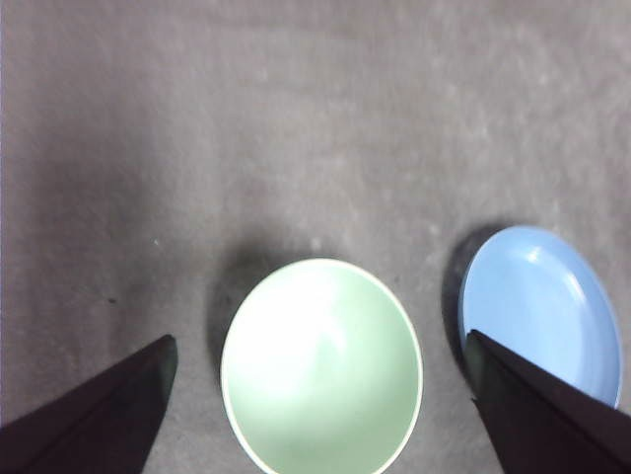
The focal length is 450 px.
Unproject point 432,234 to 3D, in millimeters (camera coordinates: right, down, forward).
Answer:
(102, -3, 419)

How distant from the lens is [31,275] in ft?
0.889

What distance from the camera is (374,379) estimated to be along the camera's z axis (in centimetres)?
32.3

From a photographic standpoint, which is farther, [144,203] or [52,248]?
[144,203]

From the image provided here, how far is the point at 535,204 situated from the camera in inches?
19.57

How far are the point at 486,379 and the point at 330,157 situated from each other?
1.010ft

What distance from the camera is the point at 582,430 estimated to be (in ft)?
0.244

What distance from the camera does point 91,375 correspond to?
269 millimetres

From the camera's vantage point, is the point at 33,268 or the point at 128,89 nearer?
the point at 33,268

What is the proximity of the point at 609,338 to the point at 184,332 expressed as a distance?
1.349ft

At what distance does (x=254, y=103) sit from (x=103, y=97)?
0.115 m

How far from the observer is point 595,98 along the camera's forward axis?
24.32 inches

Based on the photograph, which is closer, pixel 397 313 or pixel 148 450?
pixel 148 450

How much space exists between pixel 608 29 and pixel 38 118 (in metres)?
0.795

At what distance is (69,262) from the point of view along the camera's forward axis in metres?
0.282

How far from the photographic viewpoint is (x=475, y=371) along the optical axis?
112 millimetres

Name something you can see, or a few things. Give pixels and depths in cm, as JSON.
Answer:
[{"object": "green bowl", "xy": [321, 366], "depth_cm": 33.4}]

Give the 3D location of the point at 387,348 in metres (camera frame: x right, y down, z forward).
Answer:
(0.047, 0.079, 0.322)
